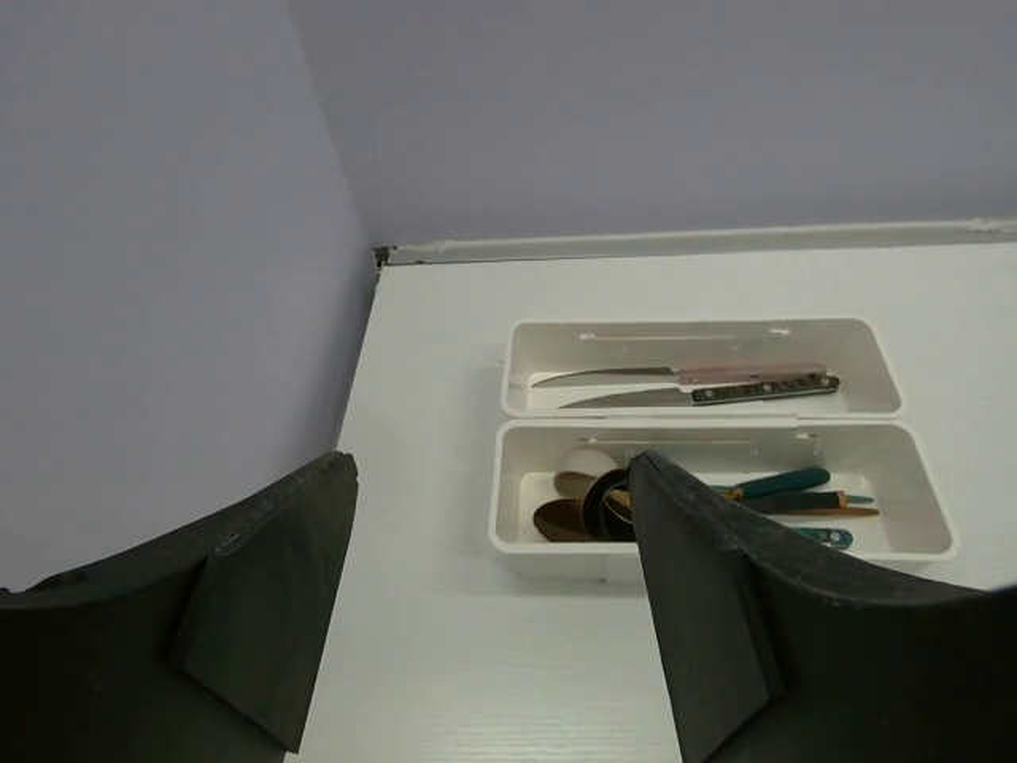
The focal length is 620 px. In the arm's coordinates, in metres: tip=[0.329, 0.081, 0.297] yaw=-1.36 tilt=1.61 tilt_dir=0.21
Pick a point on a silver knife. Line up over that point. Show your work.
Silver knife: pixel (806, 385)
Where the gripper would land: (554, 734)
Error right in the picture ≈ 0.211 m
Error up in the picture ≈ 0.237 m
Picture right, in the arm's axes = (cos(yaw), sin(yaw)) = (cos(-1.36), sin(-1.36)) = (0.209, -0.978)
Picture up, in the arm's axes = (-sin(yaw), cos(yaw)) = (0.978, 0.209)
Move = error right × picture right + error up × picture up = 0.211 × (0.209, -0.978) + 0.237 × (0.978, 0.209) = (0.276, -0.157) m
New position = tip + move = (0.329, 0.081) + (0.276, -0.157) = (0.605, -0.076) m
Length of the move = √(0.276² + (-0.157)²) = 0.318 m
Lined up to begin with (within 0.02 m)? 0.318 ≥ 0.02, so no
